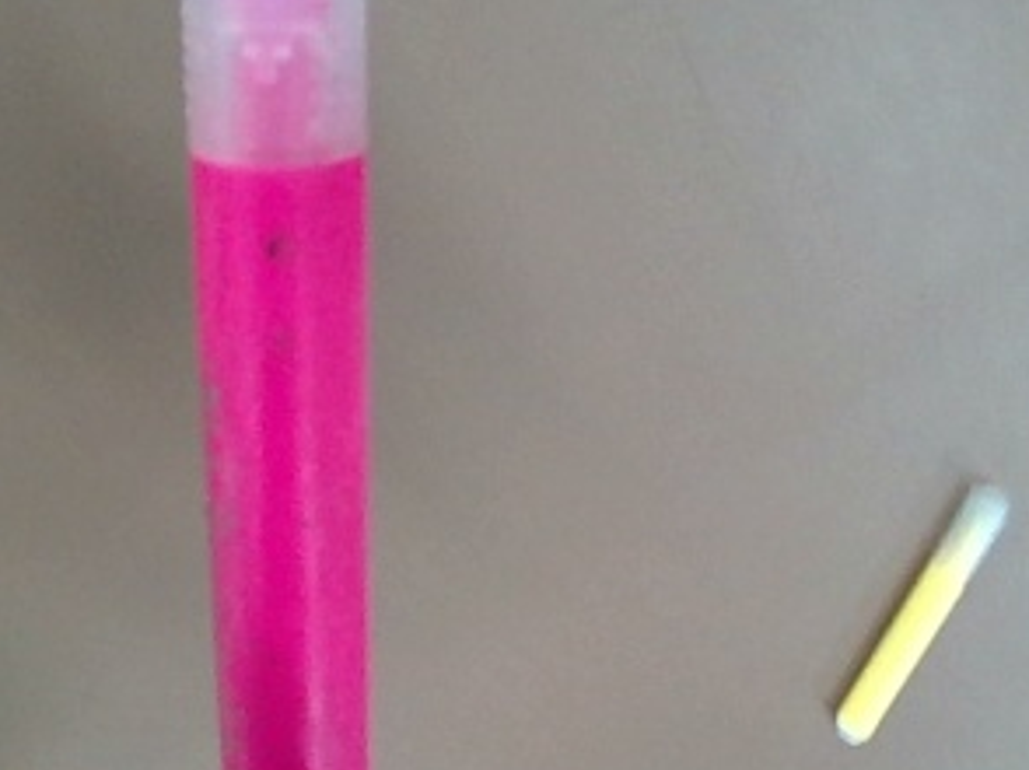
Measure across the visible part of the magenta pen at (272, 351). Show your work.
Actual span ≈ 1.4 cm
Edges: (197, 351), (369, 351)
Apparent span = 369 - 197 = 172 px
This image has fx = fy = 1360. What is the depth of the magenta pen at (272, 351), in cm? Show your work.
Distance from the camera = focal length · actual span / apparent span = 1360 · 1.4 / 172 = 11.1 cm
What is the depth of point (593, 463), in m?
0.468
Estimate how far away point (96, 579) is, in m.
0.463
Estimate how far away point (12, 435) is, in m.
0.419
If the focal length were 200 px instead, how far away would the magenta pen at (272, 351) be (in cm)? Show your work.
Distance from the camera = focal length · actual span / apparent span = 200 · 1.4 / 172 = 1.6 cm
